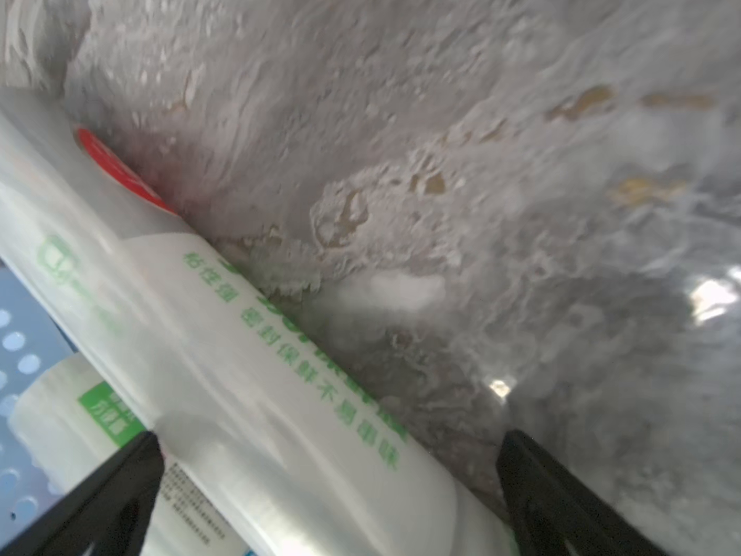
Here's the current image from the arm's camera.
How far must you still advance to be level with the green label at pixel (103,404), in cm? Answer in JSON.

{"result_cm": 2.0}

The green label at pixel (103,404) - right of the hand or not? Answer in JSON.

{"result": false}

